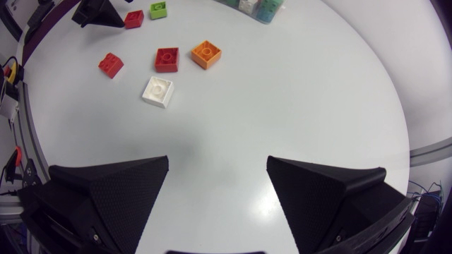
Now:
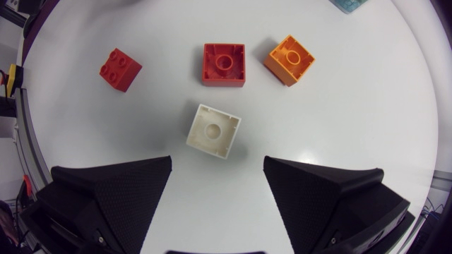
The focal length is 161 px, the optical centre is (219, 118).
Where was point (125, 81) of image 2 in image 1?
[113, 71]
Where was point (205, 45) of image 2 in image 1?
[158, 49]
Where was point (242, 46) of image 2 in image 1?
[177, 48]
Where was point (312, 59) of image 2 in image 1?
[219, 50]
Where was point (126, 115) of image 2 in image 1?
[111, 91]
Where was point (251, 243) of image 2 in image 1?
[188, 184]
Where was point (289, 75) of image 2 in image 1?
[204, 61]
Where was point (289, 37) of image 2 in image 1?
[205, 41]
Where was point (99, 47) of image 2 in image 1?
[97, 54]
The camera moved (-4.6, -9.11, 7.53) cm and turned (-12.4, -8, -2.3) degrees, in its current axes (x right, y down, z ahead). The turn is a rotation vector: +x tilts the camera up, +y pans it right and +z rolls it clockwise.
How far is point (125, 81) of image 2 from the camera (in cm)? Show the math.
Match in image 1: (113, 71)
Lens distortion: too large to triangulate
Depth by eye ≈ 12.9 cm
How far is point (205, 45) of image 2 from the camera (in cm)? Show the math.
Match in image 1: (158, 49)
Lens distortion: too large to triangulate
Depth by eye ≈ 11.5 cm
